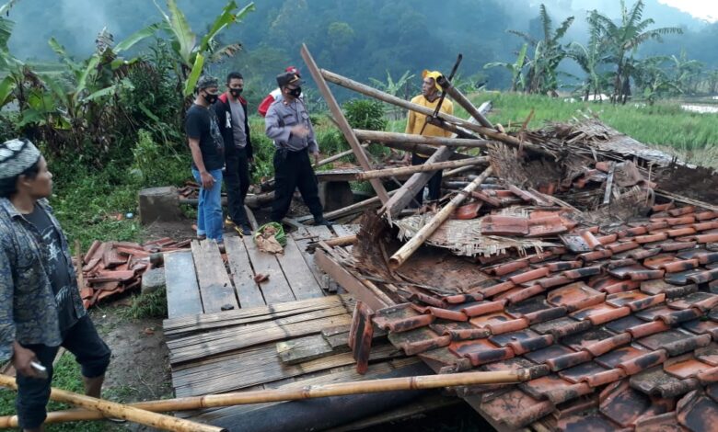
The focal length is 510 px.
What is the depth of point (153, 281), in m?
4.91
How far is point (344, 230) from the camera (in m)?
5.79
